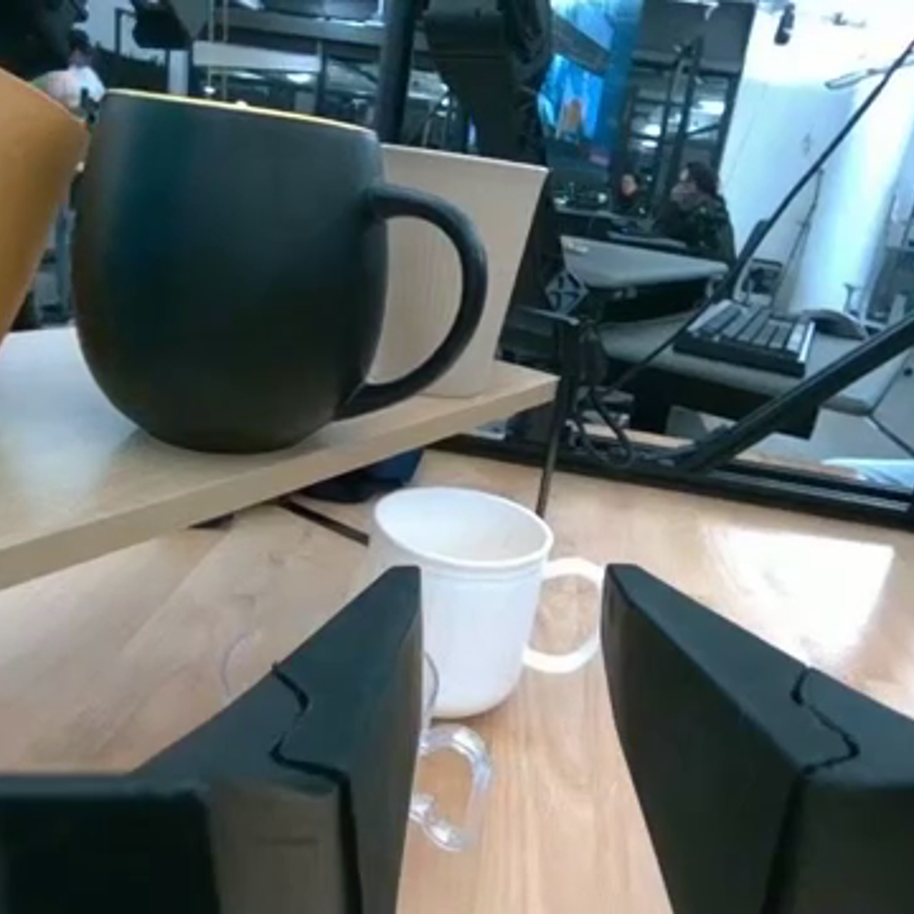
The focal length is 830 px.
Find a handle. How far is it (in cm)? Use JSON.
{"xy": [397, 201], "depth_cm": 25.6}
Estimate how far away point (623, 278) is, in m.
1.143
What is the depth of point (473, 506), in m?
0.426
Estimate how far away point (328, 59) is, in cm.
423.7
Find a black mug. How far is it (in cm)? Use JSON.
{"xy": [239, 201], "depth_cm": 22.8}
